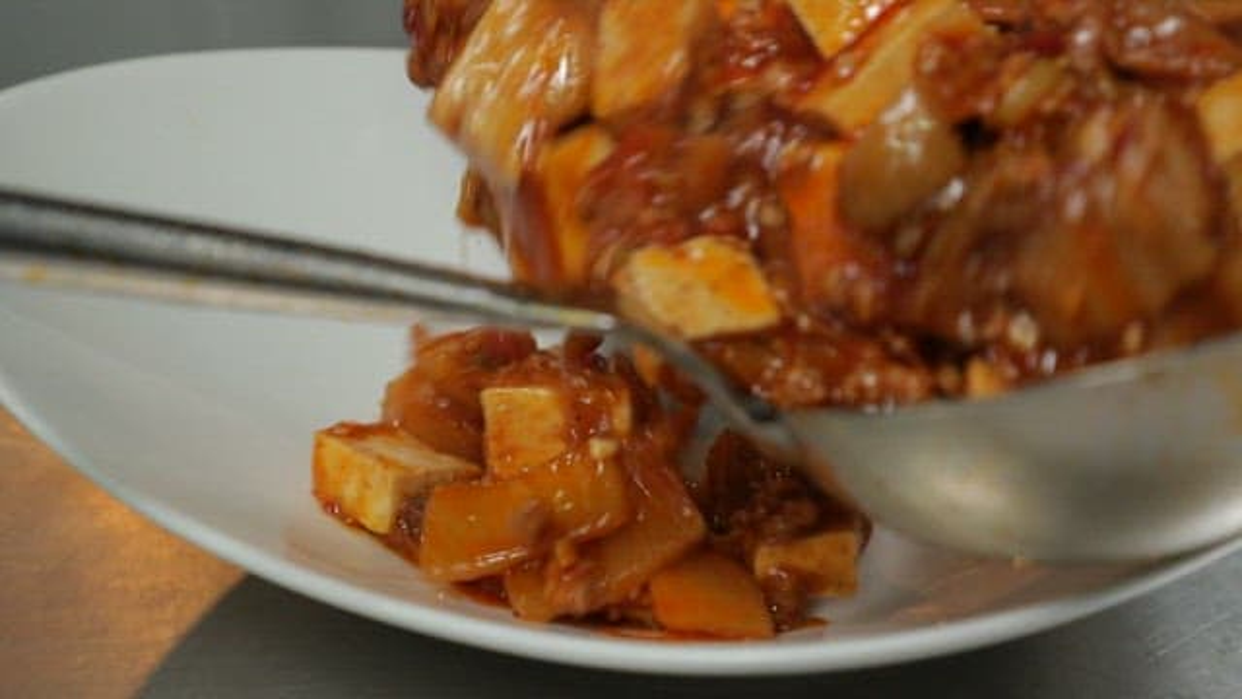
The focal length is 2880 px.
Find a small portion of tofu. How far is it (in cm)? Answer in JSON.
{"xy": [377, 472], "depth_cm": 43.9}
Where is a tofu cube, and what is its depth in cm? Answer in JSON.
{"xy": [697, 288], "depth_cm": 39.3}
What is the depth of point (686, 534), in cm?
42.6
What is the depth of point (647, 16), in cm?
42.3
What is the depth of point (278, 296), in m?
0.378
